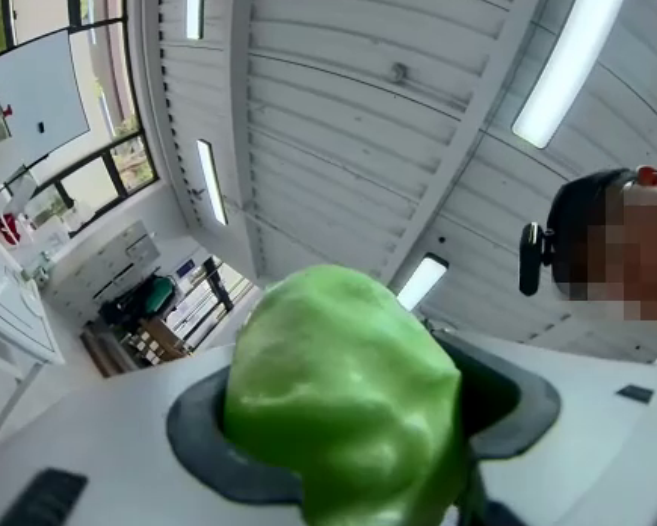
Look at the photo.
How far is the point at (203,135) from me, looking through this camera? Give it in meters.
Estimated at 2.54 metres.
Estimate depth: the point at (402,35). Give it in meters.
It's roughly 0.90 metres from the lens.
Which sits closer to the camera, the point at (246,29) or the point at (183,86), in this frame?
I'd say the point at (246,29).
